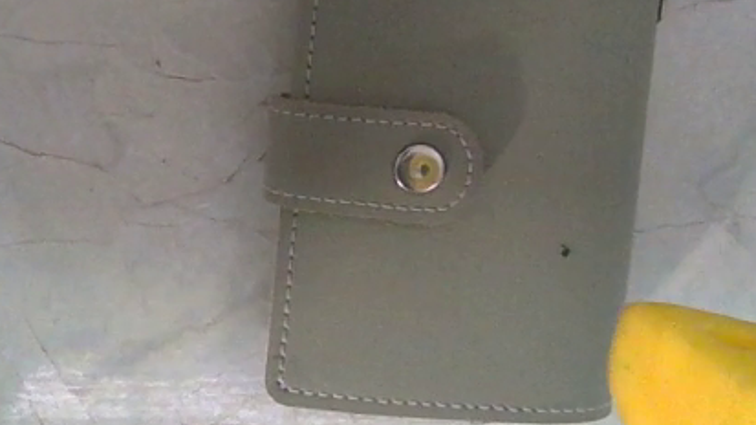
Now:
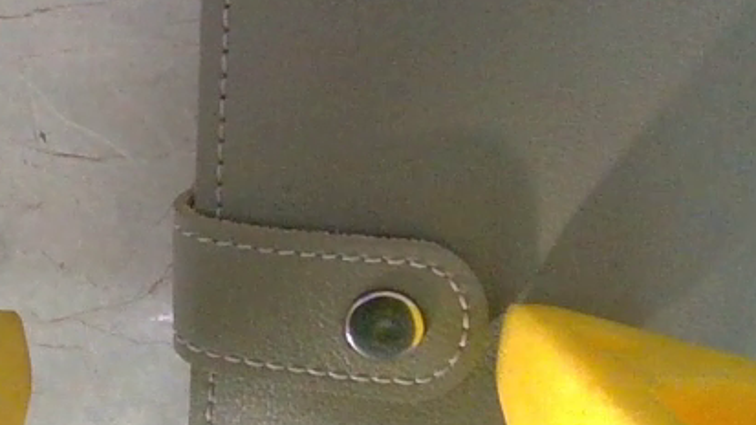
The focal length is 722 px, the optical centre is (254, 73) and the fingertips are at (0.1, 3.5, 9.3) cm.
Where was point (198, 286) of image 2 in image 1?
[291, 149]
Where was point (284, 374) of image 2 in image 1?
[351, 207]
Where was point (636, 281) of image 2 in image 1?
[570, 143]
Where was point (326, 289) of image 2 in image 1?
[381, 145]
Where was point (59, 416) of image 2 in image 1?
[152, 282]
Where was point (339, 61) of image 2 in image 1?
out of view
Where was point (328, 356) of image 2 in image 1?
[381, 192]
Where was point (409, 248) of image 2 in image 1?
[435, 116]
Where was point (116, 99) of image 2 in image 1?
[213, 37]
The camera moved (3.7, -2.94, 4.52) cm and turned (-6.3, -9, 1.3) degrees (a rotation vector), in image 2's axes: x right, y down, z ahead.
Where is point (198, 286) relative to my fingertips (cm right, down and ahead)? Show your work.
In image 1: (291, 149)
Lens distortion: small
Corrected for the turn = (291, 149) rotated by (6.3, 9, -1.3) degrees = (407, 68)
Shift in y = 68 - 286 = -218 px
Pixels from centre = 68 - 73 = -5 px
Depth = (focal length · move down - pixels from centre · move ahead) / shift = (722 · (-2.94) - (-5) · 4.52) / (-218) = (-2122.68 - (-22.6)) / (-218) = -2100.08 / (-218) = 9.6 cm
Right of the camera = (x - centre x) · depth / focal length = (198 - 254) · 9.6 / 722 = -0.7 cm
Down from the camera = (y - centre y) · depth / focal length = (286 - 73) · 9.6 / 722 = 2.8 cm
Offset = (right, down, depth) - fingertips = (-0.7, 2.8, 9.6) - (0.1, 3.5, 9.3) = (-0.8, -0.7, 0.3) cm
Is that point where the fingertips would close? maybe
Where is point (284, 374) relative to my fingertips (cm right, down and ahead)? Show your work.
In image 1: (351, 207)
Lens distortion: small
Corrected for the turn = (351, 207) rotated by (6.3, 9, -1.3) degrees = (470, 126)
Shift in y = 126 - 374 = -248 px
Pixels from centre = 126 - 73 = 53 px
Depth = (focal length · move down - pixels from centre · move ahead) / shift = (722 · (-2.94) - 53 · 4.52) / (-248) = (-2122.68 - 239.56) / (-248) = -2362.24 / (-248) = 9.5 cm
Right of the camera = (x - centre x) · depth / focal length = (284 - 254) · 9.5 / 722 = 0.4 cm
Down from the camera = (y - centre y) · depth / focal length = (374 - 73) · 9.5 / 722 = 4.0 cm
Offset = (right, down, depth) - fingertips = (0.4, 4.0, 9.5) - (0.1, 3.5, 9.3) = (0.3, 0.5, 0.2) cm
Is that point where the fingertips would close? yes
